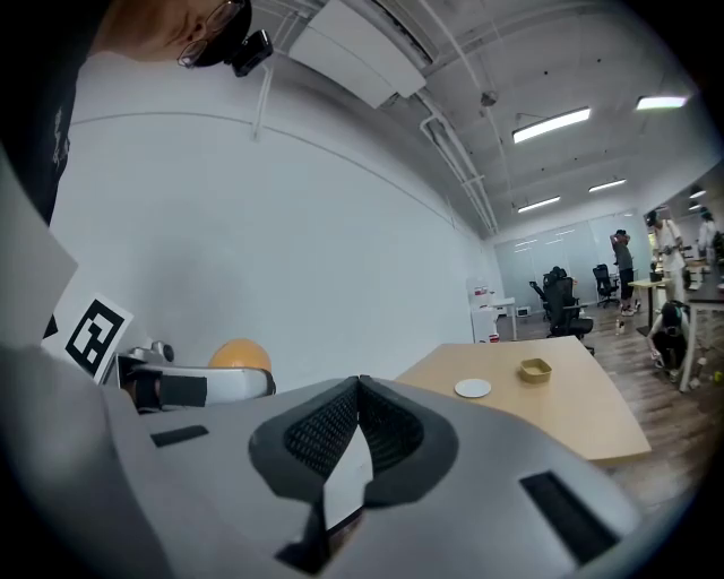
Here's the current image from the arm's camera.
Depth reading at the small white plate at (472, 388)? 56.1 cm
How far are the spot at pixel (298, 283) and the small white plate at (472, 388) from each other? 79.3 cm
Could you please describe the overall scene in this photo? This is a wide fisheye view of a bright indoor workspace with pale walls, ceiling lights and exposed pipes. A grey gripper fills the foreground, with a light wooden table beyond it. People and office chairs can be seen in the background on the right, and part of a person wearing glasses appears at the upper left.
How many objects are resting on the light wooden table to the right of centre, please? Two objects.
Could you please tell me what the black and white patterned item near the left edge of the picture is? It is a square black and white printed marker.
